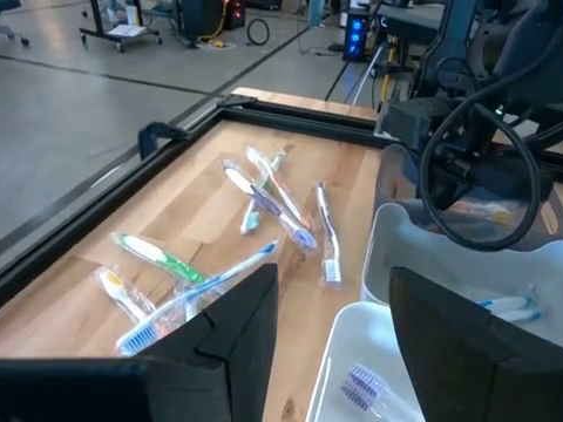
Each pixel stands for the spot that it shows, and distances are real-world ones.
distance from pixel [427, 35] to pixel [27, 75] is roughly 347.1 cm
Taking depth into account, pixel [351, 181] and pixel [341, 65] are 371.4 cm apart.
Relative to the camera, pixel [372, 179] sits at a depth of 56.3 cm.
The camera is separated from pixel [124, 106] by 286.6 cm.
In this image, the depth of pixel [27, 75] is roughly 324.1 cm.
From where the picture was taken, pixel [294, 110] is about 73.1 cm away.
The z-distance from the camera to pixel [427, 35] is 89.1 cm.
